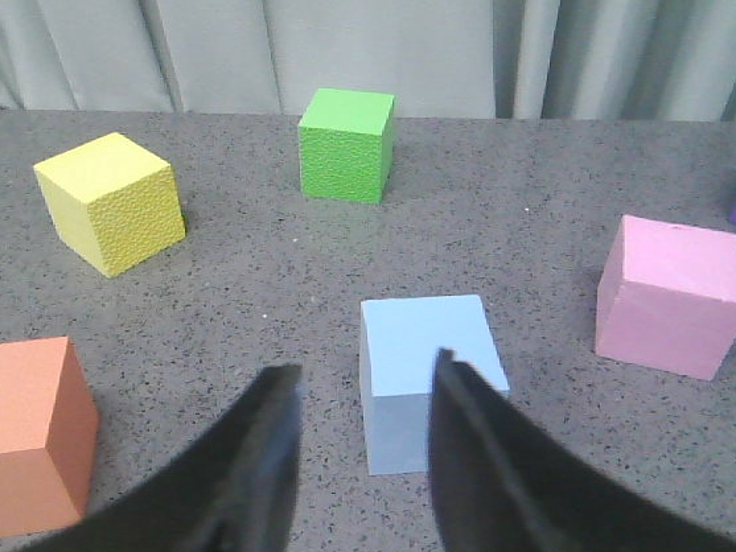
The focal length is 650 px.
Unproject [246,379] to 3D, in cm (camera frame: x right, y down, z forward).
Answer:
(-6.7, 5.7, 36.0)

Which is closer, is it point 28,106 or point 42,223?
point 42,223

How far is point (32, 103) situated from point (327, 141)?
0.31 metres

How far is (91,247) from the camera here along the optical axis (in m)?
0.41

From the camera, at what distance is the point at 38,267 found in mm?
426

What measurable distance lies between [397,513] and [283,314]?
0.14m

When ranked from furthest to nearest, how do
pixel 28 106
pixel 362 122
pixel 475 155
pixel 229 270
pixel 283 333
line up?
pixel 28 106, pixel 475 155, pixel 362 122, pixel 229 270, pixel 283 333

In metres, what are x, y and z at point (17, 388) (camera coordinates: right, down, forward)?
(-0.148, 0.048, 0.277)

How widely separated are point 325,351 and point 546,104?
36.5cm

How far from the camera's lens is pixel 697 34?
0.56 m

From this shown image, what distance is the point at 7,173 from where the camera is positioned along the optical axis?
50.8 cm

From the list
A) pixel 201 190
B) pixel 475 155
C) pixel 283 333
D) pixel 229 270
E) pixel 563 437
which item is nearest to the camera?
pixel 563 437

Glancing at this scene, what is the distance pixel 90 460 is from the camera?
1.039 ft

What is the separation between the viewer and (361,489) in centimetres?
31.4

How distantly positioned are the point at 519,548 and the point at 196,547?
3.5 centimetres

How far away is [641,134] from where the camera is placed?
572 millimetres

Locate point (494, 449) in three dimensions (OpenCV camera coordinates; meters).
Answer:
(0.016, 0.022, 0.084)

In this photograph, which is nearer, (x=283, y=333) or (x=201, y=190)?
(x=283, y=333)

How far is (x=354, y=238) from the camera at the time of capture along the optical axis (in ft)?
1.50

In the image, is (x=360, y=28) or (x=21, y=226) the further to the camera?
(x=360, y=28)

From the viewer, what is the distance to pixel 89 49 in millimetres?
547

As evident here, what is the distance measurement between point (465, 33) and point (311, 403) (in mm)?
354

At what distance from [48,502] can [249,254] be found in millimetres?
203
